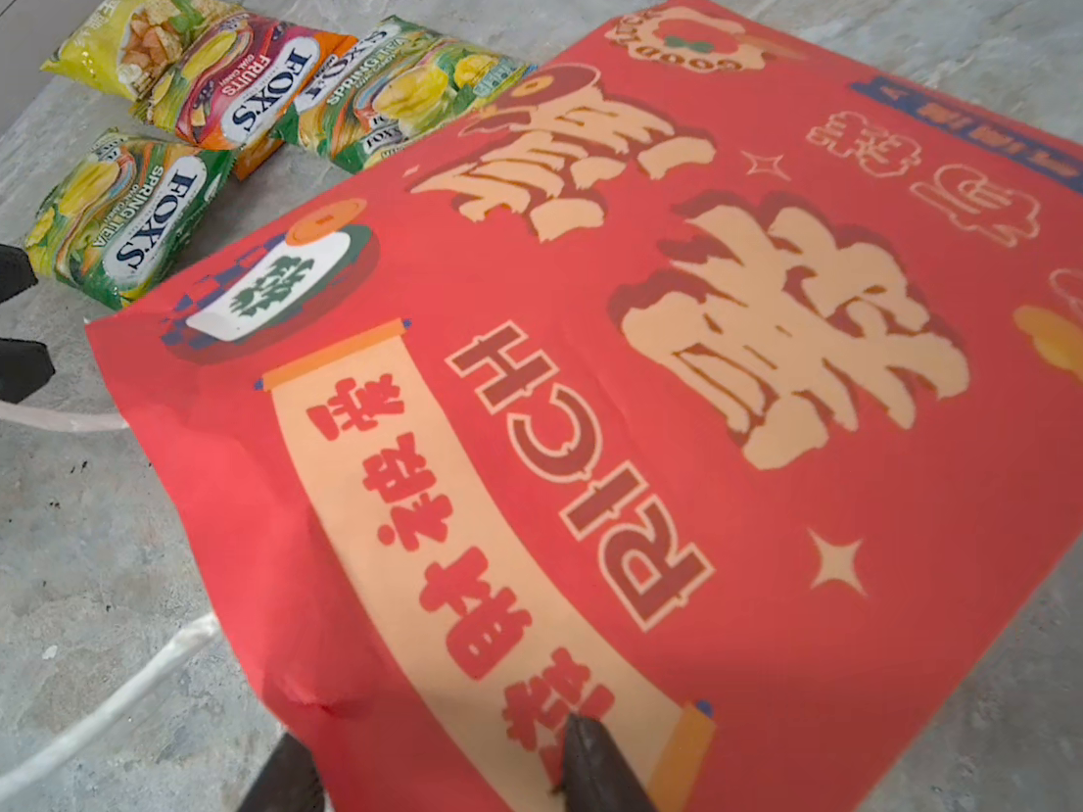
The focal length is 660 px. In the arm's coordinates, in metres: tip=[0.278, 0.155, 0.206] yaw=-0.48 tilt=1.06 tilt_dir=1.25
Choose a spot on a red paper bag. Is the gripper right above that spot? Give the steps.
Red paper bag: at (654, 417)
Spot straight below the gripper: (452, 751)
Error right in the picture ≈ 0.036 m
Error up in the picture ≈ 0.054 m
Picture right, in the arm's axes = (cos(yaw), sin(yaw)) = (cos(-0.48), sin(-0.48)) = (0.887, -0.462)
Picture up, in the arm's axes = (-sin(yaw), cos(yaw)) = (0.462, 0.887)
Move = error right · picture right + error up · picture up = 0.036 · (0.887, -0.462) + 0.054 · (0.462, 0.887) = (0.057, 0.031) m
Goal = tip + move = (0.278, 0.155) + (0.057, 0.031) = (0.335, 0.186) m
Distance to move = √(0.057² + 0.031²) = 0.065 m
Lined up (within 0.02 m)? 0.065 ≥ 0.02, so no
